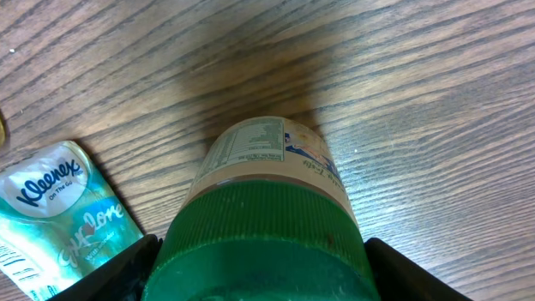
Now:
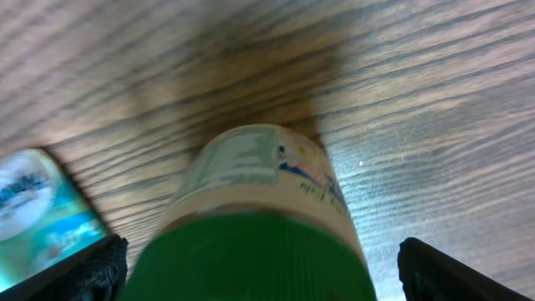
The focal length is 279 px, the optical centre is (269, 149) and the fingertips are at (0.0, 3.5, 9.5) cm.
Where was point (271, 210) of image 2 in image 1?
[281, 179]
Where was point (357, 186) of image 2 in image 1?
[352, 171]
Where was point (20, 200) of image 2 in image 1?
[63, 183]
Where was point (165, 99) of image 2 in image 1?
[185, 95]
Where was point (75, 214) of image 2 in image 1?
[104, 198]
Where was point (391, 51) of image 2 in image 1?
[380, 51]
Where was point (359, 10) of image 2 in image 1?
[352, 18]
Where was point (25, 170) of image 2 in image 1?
[66, 157]
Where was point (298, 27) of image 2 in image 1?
[300, 33]
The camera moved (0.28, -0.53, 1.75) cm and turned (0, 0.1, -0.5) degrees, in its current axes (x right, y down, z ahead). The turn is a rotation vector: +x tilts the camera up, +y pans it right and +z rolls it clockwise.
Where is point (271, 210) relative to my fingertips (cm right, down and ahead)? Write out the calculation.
In image 1: (281, 179)
Lens distortion: small
Without the rotation = (281, 179) rotated by (0, -0.1, 0.5) degrees = (280, 179)
Parallax in y = 179 − 210 = -31 px
Pixels from centre = 179 − 149 = 30 px
Depth = (focal length × move down − pixels from centre × move ahead) / parallax = (279 × (-0.53) − 30 × 1.75) / (-31) = (-147.87 − 52.5) / (-31) = -200.37 / (-31) = 6.5 cm
Right of the camera = (x − centre x) × depth / focal length = (271 − 269) × 6.5 / 279 = 0.0 cm
Down from the camera = (y − centre y) × depth / focal length = (210 − 149) × 6.5 / 279 = 1.4 cm
From the fingertips = (right, down, depth) − fingertips = (0.0, 1.4, 6.5) − (0.0, 3.5, 9.5) = (0.0, -2.1, -3.0) cm
Would the fingertips close on that exact spot? no
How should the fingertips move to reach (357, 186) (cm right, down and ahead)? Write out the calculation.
In image 1: (352, 171)
Lens distortion: small
Without the rotation = (352, 171) rotated by (0, -0.1, 0.5) degrees = (351, 172)
Parallax in y = 172 − 186 = -14 px
Pixels from centre = 172 − 149 = 23 px
Depth = (focal length × move down − pixels from centre × move ahead) / parallax = (279 × (-0.53) − 23 × 1.75) / (-14) = (-147.87 − 40.25) / (-14) = -188.12 / (-14) = 13.4 cm
Right of the camera = (x − centre x) × depth / focal length = (357 − 269) × 13.4 / 279 = 4.2 cm
Down from the camera = (y − centre y) × depth / focal length = (186 − 149) × 13.4 / 279 = 1.8 cm
From the fingertips = (right, down, depth) − fingertips = (4.2, 1.8, 13.4) − (0.0, 3.5, 9.5) = (4.2, -1.7, 3.9) cm
Would the fingertips close on that exact spot? no
